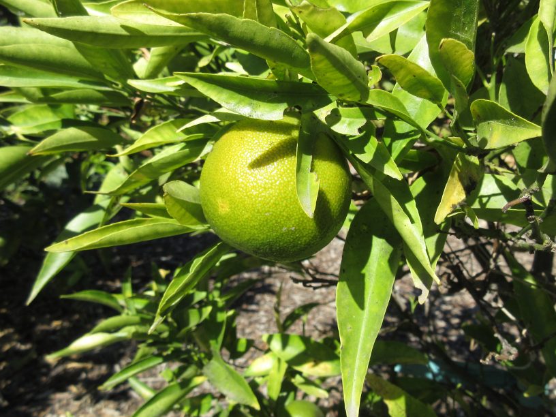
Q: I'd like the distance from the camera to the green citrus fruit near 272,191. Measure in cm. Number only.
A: 25.2
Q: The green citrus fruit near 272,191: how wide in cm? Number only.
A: 6.3
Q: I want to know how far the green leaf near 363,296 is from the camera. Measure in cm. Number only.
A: 25.9
